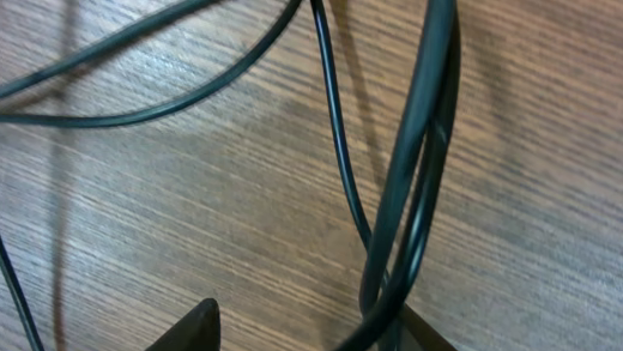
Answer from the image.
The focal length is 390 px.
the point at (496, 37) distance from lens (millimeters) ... 124
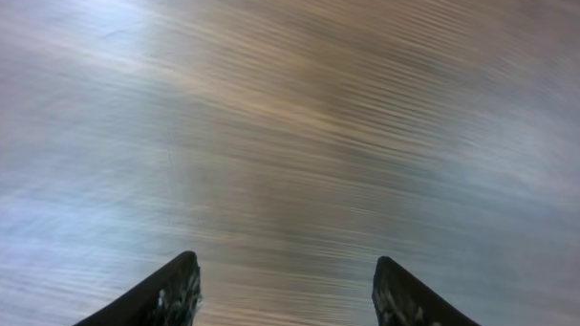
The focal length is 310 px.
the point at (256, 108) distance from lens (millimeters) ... 165
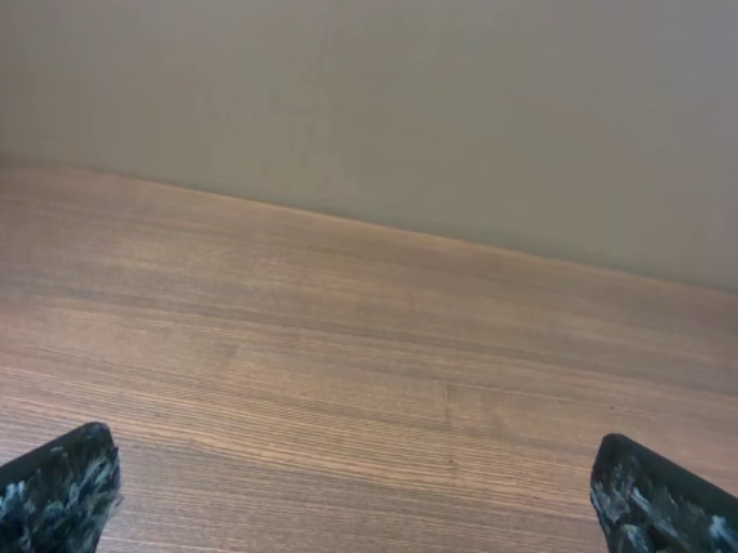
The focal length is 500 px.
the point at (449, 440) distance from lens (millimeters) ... 339
